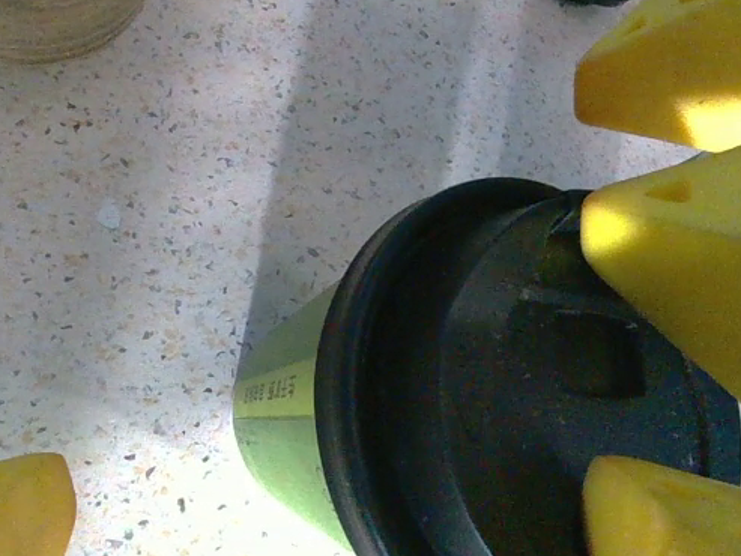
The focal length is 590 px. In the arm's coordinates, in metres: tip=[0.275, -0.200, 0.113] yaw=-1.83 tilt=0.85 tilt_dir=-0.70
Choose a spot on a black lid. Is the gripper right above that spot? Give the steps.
Black lid: at (513, 424)
Where the gripper would land: (323, 489)
Gap right in the picture ≈ 0.022 m
Gap up in the picture ≈ 0.009 m
Picture right, in the arm's axes = (cos(yaw), sin(yaw)) = (cos(-1.83), sin(-1.83)) = (-0.256, -0.967)
Picture up, in the arm's axes = (-sin(yaw), cos(yaw)) = (0.967, -0.256)
Move = gap right × picture right + gap up × picture up = 0.022 × (-0.256, -0.967) + 0.009 × (0.967, -0.256) = (0.003, -0.024) m
Target = tip + move = (0.275, -0.200) + (0.003, -0.024) = (0.278, -0.224) m
Length of the move = √(0.003² + (-0.024)²) = 0.024 m
Lined up (within 0.02 m)? 0.024 ≥ 0.02, so no
